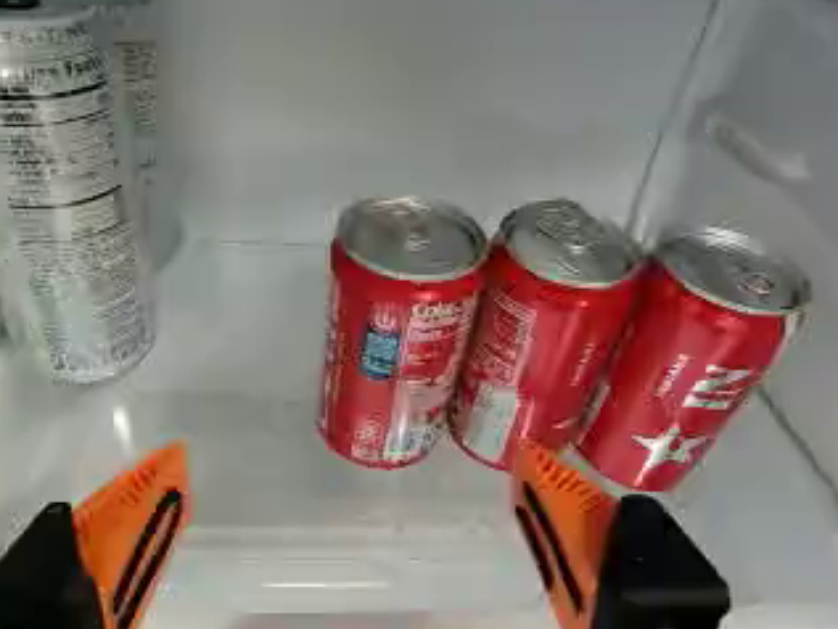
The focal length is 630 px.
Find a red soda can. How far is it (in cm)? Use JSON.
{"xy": [564, 268], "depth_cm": 22.1}
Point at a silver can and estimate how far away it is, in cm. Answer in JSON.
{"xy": [11, 56], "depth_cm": 20.2}
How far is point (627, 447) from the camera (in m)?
0.26
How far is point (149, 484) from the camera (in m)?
0.17
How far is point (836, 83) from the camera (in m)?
0.29
